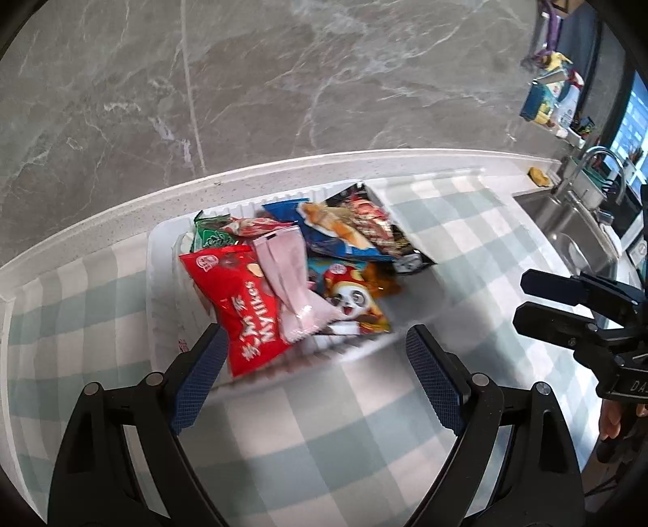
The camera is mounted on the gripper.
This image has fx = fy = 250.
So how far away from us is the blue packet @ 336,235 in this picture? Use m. 0.247 m or so.
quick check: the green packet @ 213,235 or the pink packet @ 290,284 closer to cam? Going with the pink packet.
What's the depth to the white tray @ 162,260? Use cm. Estimated at 26.7 cm.
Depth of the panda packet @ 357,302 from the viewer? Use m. Close to 0.226 m.
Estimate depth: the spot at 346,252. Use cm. Maybe 24.1 cm.
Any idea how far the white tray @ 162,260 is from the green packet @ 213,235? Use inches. Somewhere around 3.1 in.
